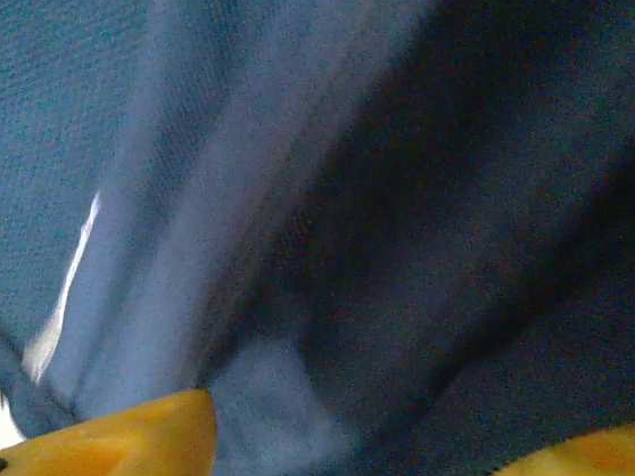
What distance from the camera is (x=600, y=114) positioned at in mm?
118

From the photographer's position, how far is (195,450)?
0.082 metres

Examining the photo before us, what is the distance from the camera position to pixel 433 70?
4.97 inches

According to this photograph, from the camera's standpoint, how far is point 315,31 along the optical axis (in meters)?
0.131

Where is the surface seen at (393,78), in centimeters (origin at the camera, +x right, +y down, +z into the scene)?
(2.2, -4.5, 12.8)

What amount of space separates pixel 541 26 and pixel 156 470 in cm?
13.7

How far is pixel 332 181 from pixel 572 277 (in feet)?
0.251

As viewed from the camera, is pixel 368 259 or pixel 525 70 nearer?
pixel 525 70

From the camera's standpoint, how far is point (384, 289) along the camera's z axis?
145mm

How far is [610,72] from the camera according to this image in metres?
0.117

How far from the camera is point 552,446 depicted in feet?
0.209

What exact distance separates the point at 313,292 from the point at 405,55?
0.080m

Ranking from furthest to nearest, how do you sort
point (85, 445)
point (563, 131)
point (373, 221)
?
point (373, 221) > point (563, 131) > point (85, 445)

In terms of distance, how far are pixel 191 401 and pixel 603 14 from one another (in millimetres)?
137

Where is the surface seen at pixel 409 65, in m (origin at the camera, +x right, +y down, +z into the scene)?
(0.026, -0.048, 0.126)

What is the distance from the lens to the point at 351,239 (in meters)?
0.148

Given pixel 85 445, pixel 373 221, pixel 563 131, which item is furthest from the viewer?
pixel 373 221

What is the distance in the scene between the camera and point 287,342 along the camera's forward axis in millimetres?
159

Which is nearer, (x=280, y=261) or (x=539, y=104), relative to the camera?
(x=539, y=104)

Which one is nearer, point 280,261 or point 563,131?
point 563,131

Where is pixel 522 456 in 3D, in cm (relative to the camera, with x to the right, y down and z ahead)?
(3.3, 3.5, 7.1)

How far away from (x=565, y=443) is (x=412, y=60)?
101 millimetres
